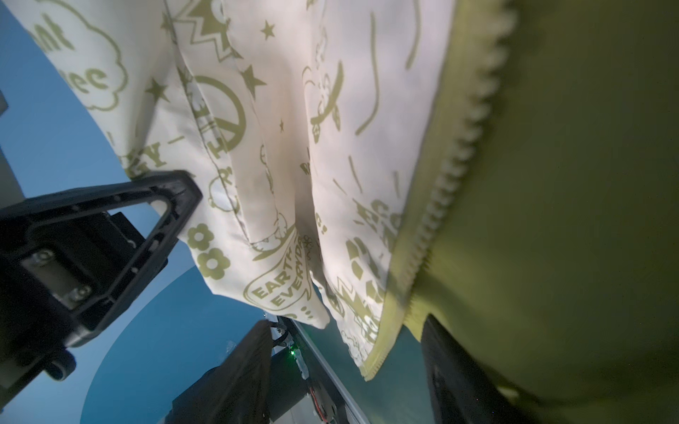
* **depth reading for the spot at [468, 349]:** 8 centimetres
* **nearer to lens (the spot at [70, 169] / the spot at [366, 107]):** the spot at [366, 107]
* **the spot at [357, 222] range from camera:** 9 centimetres
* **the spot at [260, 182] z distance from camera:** 12 centimetres
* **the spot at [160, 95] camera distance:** 10 centimetres
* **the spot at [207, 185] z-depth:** 11 centimetres
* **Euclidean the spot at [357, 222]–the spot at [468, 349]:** 6 centimetres
